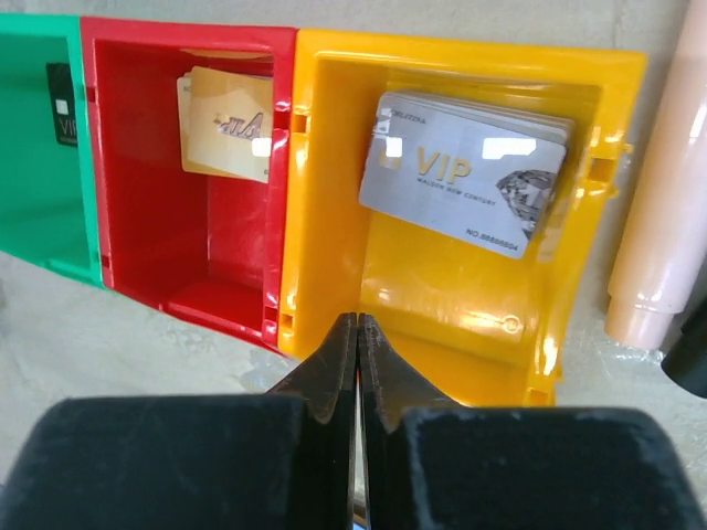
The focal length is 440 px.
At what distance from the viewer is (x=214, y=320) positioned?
0.27m

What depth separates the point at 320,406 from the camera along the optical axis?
7.2cm

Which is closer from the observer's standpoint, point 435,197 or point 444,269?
point 435,197

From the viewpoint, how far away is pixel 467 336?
254 millimetres

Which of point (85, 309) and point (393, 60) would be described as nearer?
point (393, 60)

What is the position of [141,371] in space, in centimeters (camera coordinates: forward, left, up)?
(39.2, 20.0, -9.1)

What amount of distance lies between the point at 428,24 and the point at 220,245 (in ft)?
0.63

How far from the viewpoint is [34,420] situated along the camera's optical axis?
50.0cm

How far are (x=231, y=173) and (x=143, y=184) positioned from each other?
0.05 metres

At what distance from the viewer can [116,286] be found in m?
0.25

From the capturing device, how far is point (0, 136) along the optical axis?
277 millimetres

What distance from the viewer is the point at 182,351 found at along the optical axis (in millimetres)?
362

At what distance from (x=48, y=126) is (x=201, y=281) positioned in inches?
5.84

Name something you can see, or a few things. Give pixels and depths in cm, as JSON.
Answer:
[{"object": "dark card", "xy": [62, 102], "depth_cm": 29.2}, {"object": "green bin", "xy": [28, 199], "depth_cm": 30.0}, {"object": "yellow bin", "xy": [333, 211], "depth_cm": 20.7}, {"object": "red bin", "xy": [145, 188], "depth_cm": 25.1}, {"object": "beige cylinder", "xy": [663, 221], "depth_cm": 17.9}]

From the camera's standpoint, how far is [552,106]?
0.634 ft

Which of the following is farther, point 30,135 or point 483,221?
point 30,135

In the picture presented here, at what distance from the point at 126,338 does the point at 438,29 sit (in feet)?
1.16

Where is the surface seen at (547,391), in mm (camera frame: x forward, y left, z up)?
(170, -73, -47)
